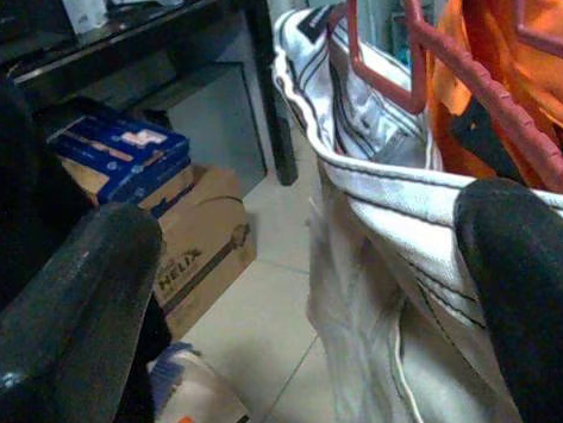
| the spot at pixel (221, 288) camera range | 112 cm |
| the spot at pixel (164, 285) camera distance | 100 cm |
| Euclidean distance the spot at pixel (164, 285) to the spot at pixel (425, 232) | 94 cm |
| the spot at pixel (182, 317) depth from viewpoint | 105 cm |
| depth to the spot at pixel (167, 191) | 100 cm |
